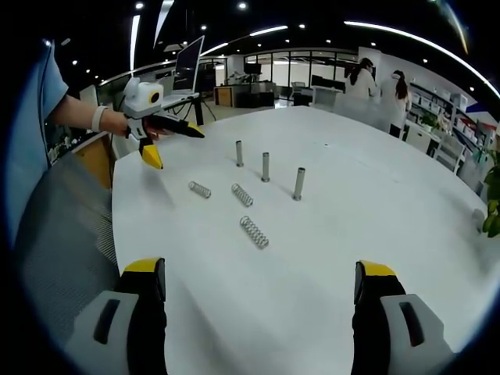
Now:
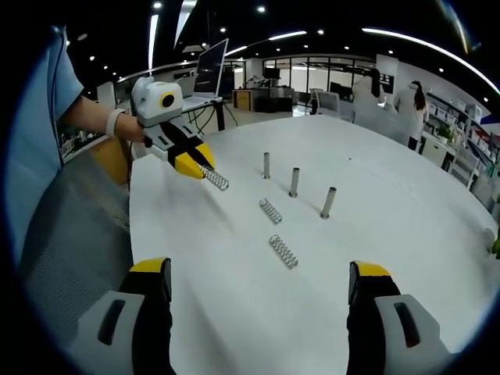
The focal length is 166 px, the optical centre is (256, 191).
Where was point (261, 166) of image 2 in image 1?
[234, 155]
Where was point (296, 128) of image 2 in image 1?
[274, 119]
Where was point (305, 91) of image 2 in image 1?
[287, 85]
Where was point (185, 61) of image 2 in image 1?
[166, 60]
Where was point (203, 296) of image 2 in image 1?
[177, 279]
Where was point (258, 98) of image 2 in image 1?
[240, 93]
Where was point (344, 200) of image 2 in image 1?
[320, 183]
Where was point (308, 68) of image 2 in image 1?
[290, 62]
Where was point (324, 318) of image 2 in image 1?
[299, 299]
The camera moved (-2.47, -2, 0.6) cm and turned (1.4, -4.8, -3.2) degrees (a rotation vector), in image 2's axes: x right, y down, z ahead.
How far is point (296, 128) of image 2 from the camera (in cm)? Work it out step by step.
In image 1: (274, 119)
Lens distortion: too large to triangulate
Depth ≈ 68.9 cm
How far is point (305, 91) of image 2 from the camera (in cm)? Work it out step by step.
In image 1: (287, 85)
Lens distortion: too large to triangulate
Depth ≈ 508.2 cm
